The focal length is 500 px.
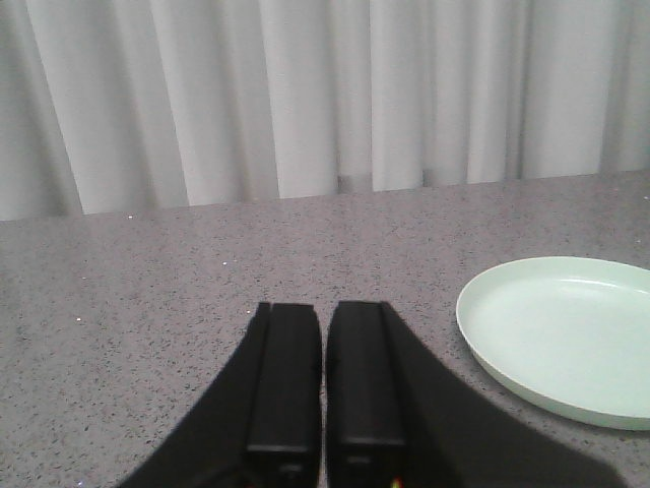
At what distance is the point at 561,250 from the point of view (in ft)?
1.658

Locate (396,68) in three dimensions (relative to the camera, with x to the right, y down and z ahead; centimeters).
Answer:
(9.2, -19.9, 65.2)

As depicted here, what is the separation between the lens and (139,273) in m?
0.537

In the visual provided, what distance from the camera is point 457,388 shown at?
0.077 meters

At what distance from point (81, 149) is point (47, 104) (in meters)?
0.087

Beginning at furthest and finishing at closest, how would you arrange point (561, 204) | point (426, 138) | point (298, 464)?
point (426, 138), point (561, 204), point (298, 464)

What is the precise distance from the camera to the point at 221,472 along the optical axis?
0.063m

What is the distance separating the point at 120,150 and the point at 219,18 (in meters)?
0.235

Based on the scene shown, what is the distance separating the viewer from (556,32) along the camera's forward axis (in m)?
0.624

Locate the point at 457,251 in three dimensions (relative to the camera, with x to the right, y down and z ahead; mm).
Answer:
(138, 31, 521)

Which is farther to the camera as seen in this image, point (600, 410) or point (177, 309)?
point (177, 309)

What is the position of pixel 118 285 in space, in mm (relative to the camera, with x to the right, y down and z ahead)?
(-215, 66, 519)

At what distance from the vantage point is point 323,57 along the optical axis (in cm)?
65.8

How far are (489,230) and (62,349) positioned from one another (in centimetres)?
44.1

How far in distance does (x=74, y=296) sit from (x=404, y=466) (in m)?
0.505

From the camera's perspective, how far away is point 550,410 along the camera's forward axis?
30.4 cm

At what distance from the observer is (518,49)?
0.659 m

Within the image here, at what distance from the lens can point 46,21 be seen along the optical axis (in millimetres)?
631

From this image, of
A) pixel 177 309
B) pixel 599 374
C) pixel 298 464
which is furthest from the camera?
pixel 177 309

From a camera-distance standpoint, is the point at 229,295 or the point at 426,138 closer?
the point at 229,295

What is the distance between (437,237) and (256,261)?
0.666 ft

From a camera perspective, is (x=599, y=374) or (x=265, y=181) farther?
(x=265, y=181)

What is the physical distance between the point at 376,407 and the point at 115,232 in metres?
0.639
